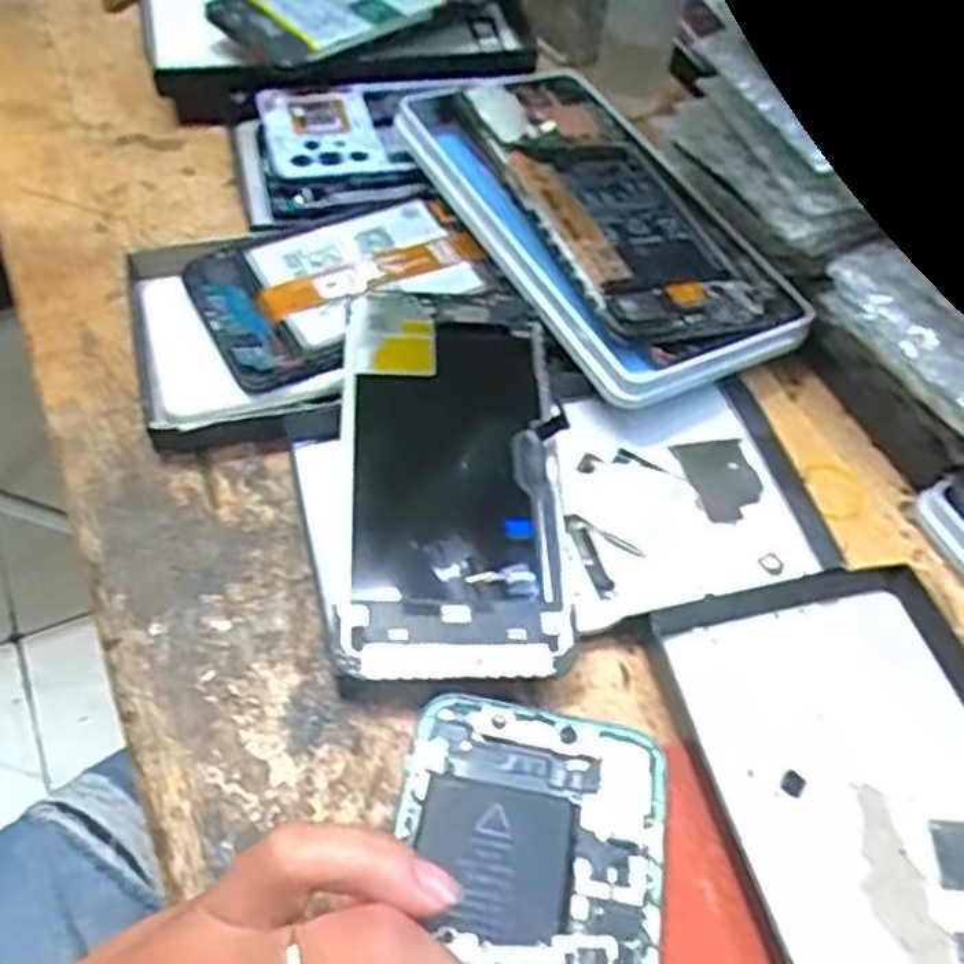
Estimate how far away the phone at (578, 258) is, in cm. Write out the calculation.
Edge pixels: (436, 90), (725, 377)
Actual span across the view ≈ 16.5 cm
Span in the image = √((725 - 436)² + (377 - 90)²) = 407 px
Focal length ≈ 890 px
Distance = focal length × actual span / span in the image = 890 × 16.5 / 407 = 36.1 cm
